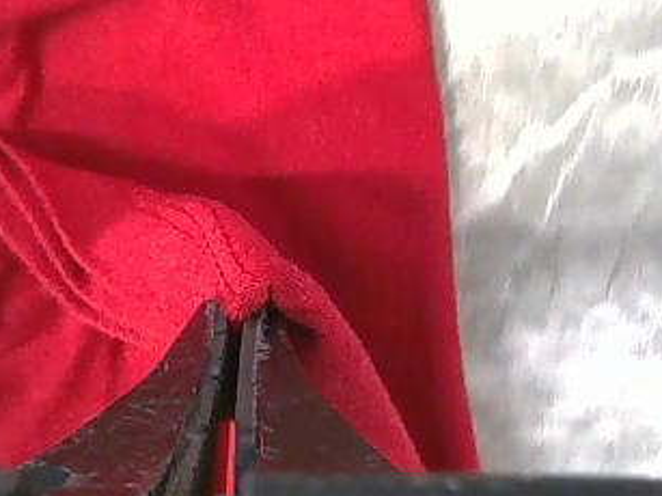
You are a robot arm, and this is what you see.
Is the surface at (x=436, y=292) nearer to the camera than the surface at (x=113, y=264), or the other way round? -> the surface at (x=113, y=264)
what is distance of the surface at (x=490, y=78) to the camera -> 19.3 centimeters
If you stretched a string from the surface at (x=436, y=292) straight to the surface at (x=113, y=264), how long would it be? -> 7.5 centimeters
Tell me whether the surface at (x=505, y=389) is closer to the camera than the surface at (x=255, y=384). Write 1 for yes and 0 for no. -> 0
In this picture, how far from the camera is the surface at (x=471, y=208)? -> 20.2 centimeters
What depth does the camera see the surface at (x=44, y=378) at? -> 21.3 centimeters
